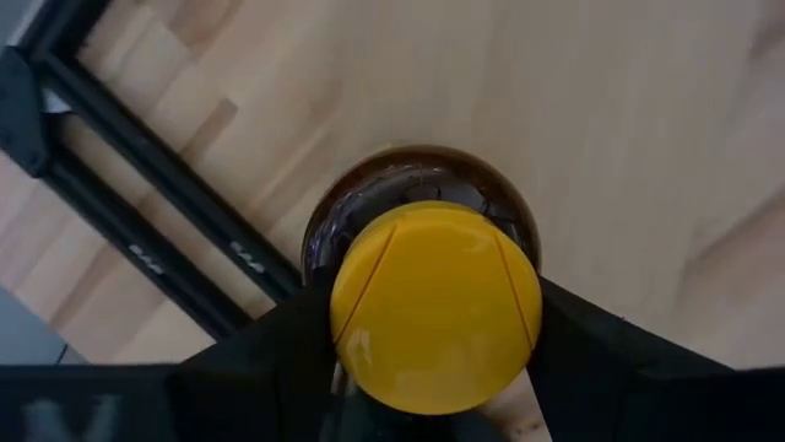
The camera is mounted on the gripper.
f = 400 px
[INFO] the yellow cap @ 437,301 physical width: 44 mm
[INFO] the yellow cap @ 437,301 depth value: 82 mm
